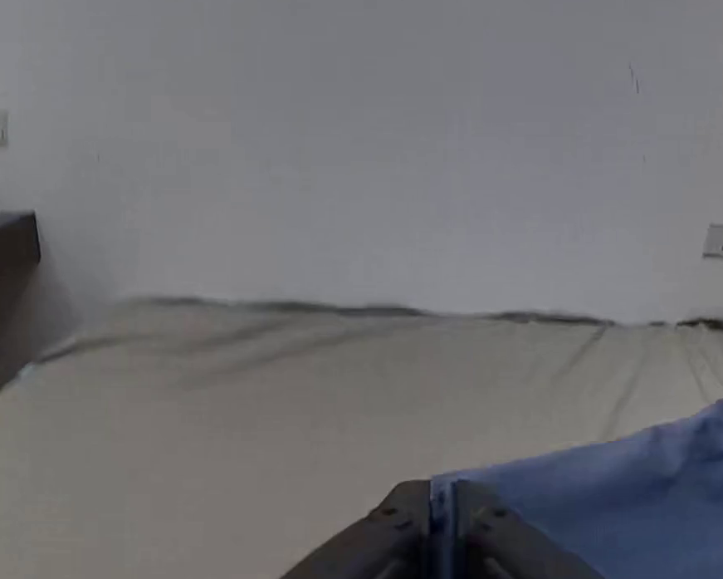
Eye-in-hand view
Is it the case that point (719, 318) lies farther from the camera than point (499, 404)? Reply YES or NO.
YES
Can you tell if point (682, 287) is more than 20 inches away from the camera? Reply YES or NO.
YES
Checking: how far is point (208, 92) from my camera right now?
about 41.7 inches
the depth at point (344, 138)?
about 42.4 inches
Camera distance of point (380, 300)?
about 47.6 inches
